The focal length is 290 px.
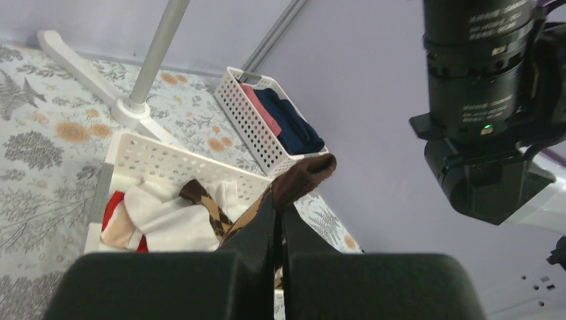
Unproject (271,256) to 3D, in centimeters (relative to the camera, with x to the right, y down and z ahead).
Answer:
(-0.4, 2.5, 7.7)

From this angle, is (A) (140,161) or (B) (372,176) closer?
(A) (140,161)

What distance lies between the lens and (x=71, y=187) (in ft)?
1.223

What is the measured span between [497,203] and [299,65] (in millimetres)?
726

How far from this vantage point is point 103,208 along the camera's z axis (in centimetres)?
29.6

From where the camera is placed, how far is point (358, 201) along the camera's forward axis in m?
0.826

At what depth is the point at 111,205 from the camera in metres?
0.375

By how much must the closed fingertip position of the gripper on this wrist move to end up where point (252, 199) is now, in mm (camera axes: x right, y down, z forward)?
(-60, 52, 406)

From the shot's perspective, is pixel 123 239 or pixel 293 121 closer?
pixel 123 239

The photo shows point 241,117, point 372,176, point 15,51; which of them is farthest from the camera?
point 372,176

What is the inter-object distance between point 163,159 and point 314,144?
1.465ft

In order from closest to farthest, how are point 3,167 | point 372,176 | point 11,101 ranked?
point 3,167, point 11,101, point 372,176

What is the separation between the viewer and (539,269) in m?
0.368

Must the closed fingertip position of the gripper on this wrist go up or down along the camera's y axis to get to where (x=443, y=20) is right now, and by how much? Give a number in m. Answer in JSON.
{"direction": "up", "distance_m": 0.106}

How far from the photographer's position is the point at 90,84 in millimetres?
487

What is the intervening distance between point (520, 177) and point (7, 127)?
1.825ft

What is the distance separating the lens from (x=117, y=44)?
0.587 m

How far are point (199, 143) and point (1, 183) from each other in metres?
0.315

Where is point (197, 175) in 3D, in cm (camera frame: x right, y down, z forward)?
(-14.3, 2.1, 46.9)

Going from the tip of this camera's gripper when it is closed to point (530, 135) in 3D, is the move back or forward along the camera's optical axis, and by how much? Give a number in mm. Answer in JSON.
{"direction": "forward", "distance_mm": 57}

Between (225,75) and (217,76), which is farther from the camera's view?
(217,76)

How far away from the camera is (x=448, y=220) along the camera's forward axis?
2.346 ft

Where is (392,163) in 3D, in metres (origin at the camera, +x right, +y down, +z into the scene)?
(0.288, 0.000, 0.764)

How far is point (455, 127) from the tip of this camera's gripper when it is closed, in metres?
0.152

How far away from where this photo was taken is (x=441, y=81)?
0.653 feet

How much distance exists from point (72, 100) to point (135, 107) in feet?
0.299

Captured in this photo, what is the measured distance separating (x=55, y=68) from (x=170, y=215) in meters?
0.333
